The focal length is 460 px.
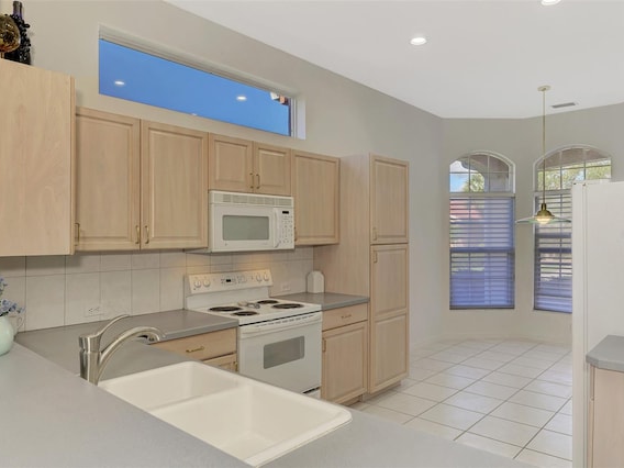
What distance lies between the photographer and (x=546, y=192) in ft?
20.5

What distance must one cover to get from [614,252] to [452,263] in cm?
405

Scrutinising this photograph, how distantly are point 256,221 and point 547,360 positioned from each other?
400cm

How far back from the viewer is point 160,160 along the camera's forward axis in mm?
2778

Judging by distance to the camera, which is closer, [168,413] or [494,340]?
[168,413]

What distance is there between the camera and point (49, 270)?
2.60 metres

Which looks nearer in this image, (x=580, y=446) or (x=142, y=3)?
(x=580, y=446)

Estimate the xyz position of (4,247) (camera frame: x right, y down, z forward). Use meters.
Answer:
(-1.35, 0.06, 2.00)

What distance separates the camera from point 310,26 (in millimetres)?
3547

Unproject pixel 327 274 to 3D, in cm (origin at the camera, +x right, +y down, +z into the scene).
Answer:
(14, 36, 416)

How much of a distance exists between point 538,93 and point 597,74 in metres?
0.71

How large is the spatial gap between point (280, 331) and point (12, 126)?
194cm

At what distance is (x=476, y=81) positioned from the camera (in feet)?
16.0

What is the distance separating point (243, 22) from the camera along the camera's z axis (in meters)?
3.46

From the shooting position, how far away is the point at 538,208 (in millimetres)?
6257

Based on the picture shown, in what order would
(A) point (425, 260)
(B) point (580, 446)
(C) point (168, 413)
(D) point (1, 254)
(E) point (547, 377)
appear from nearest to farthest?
1. (C) point (168, 413)
2. (D) point (1, 254)
3. (B) point (580, 446)
4. (E) point (547, 377)
5. (A) point (425, 260)

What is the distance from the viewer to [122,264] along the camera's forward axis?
292cm

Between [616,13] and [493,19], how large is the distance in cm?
87

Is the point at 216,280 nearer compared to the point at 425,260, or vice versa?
the point at 216,280

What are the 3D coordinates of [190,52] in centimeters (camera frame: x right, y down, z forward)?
(-89, -133, 333)

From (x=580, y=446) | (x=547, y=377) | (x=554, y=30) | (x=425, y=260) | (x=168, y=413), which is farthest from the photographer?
(x=425, y=260)

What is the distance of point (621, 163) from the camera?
563 cm

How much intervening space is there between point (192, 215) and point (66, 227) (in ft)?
2.87
